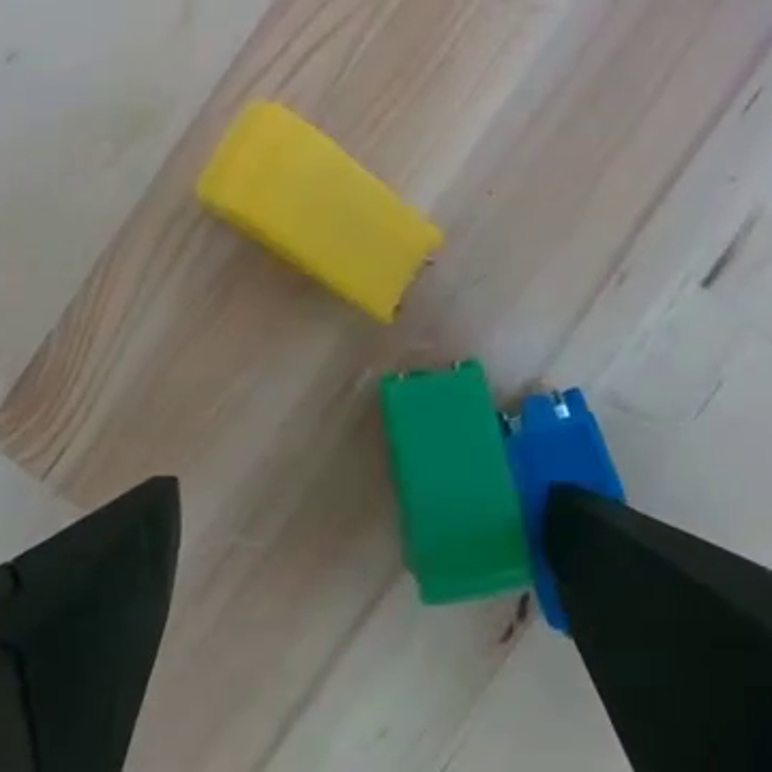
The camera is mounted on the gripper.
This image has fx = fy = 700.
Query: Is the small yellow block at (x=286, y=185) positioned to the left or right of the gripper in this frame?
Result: left
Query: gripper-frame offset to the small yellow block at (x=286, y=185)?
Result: left: 1.2 cm, then up: 4.7 cm, then forward: 1.4 cm
